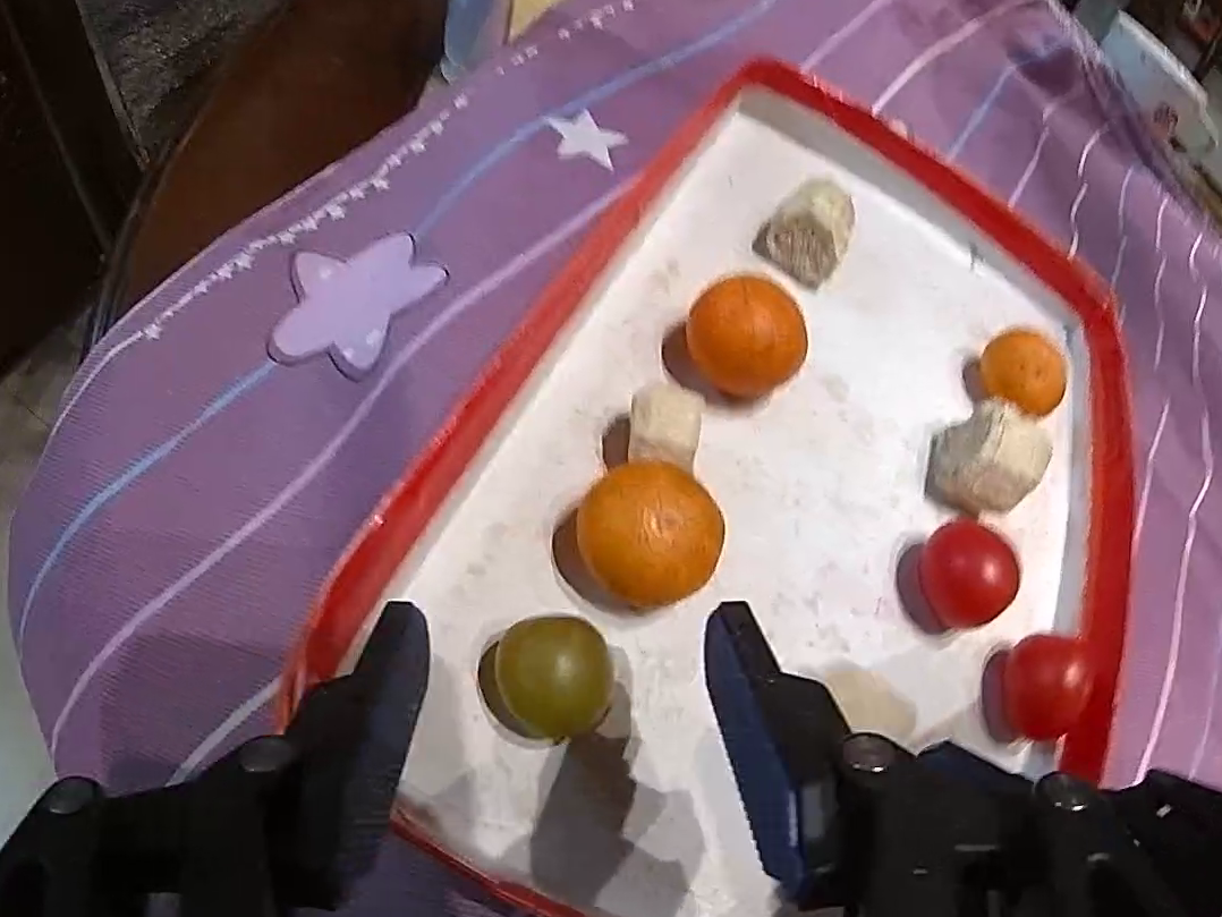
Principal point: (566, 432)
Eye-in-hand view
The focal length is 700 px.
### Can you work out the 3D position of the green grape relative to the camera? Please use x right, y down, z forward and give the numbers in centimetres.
(-0.3, 5.0, 14.4)

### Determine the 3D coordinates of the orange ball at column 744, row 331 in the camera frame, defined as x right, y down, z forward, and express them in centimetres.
(4.8, -3.1, 18.6)

